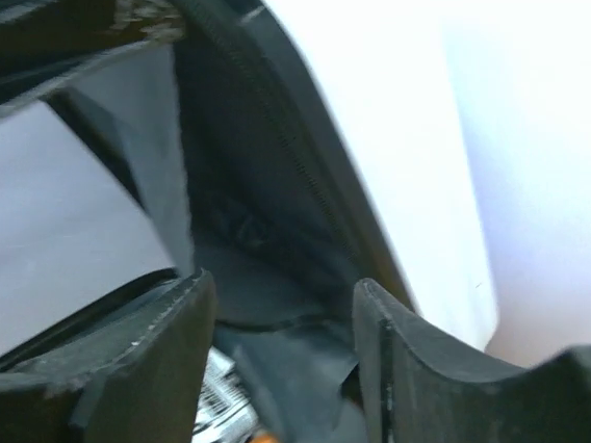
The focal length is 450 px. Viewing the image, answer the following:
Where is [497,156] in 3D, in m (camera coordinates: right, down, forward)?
(0.158, -0.051, 0.346)

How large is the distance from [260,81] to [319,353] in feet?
1.12

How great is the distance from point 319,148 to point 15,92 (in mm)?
105

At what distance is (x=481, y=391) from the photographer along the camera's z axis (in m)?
0.04

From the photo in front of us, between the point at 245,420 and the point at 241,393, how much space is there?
35 millimetres

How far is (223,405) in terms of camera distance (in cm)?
44.3

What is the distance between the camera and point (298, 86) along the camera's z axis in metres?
0.17

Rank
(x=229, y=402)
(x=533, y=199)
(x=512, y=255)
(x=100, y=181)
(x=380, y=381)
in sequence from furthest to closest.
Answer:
1. (x=100, y=181)
2. (x=229, y=402)
3. (x=512, y=255)
4. (x=533, y=199)
5. (x=380, y=381)

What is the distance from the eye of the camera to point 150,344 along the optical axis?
92 mm

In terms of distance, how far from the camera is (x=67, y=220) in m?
0.59

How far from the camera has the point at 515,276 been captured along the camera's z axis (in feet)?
1.25

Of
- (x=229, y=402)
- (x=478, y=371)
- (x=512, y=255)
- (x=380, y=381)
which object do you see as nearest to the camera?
(x=478, y=371)

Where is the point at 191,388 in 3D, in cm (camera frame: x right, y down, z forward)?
(-2.9, 4.7, 12.4)

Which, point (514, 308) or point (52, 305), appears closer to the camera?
point (514, 308)

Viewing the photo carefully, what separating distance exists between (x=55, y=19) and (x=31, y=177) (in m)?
0.49

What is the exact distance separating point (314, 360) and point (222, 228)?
215 millimetres

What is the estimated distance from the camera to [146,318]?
102 mm

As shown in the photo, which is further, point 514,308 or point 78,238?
point 78,238

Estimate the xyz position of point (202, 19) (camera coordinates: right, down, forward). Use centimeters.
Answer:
(-3.0, -6.6, 14.7)

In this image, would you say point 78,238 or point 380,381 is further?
point 78,238

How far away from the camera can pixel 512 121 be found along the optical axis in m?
0.32

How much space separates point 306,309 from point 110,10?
1.263 ft

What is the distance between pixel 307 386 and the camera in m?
0.46
